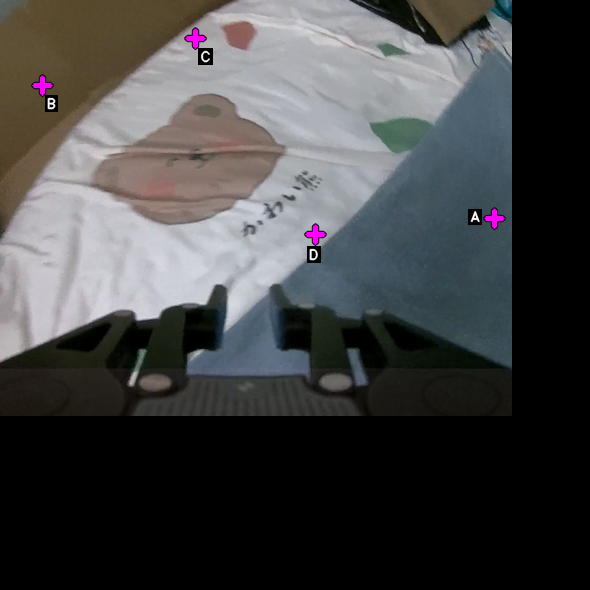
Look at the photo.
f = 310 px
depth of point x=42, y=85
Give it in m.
~0.349 meters
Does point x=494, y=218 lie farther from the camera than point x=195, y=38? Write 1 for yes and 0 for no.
0
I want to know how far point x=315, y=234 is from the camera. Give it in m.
~0.272 meters
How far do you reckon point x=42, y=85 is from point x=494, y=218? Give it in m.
~0.596 meters
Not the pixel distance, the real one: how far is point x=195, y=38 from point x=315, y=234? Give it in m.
~0.335 meters
